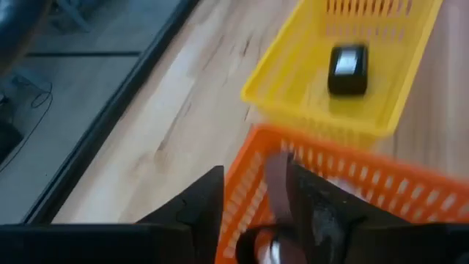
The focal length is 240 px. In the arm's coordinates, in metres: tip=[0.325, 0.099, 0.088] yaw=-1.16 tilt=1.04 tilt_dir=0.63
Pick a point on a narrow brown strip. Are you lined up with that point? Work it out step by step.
Narrow brown strip: at (278, 182)
Where the gripper would land if lowered straight down: (285, 218)
Offset right in the image ≈ 0.000 m
Offset up in the image ≈ 0.021 m
Image right, in the arm's axes = (cos(yaw), sin(yaw)) = (cos(-1.16), sin(-1.16)) = (0.399, -0.917)
Image up, in the arm's axes = (-sin(yaw), cos(yaw)) = (0.917, 0.399)
Move = offset right × image right + offset up × image up = 0.000 × (0.399, -0.917) + 0.021 × (0.917, 0.399) = (0.019, 0.008) m
Target = tip + move = (0.325, 0.099) + (0.019, 0.008) = (0.344, 0.107) m
Length of the move = √(0.019² + 0.008²) = 0.021 m
Lined up (within 0.02 m)? 0.021 ≥ 0.02, so no
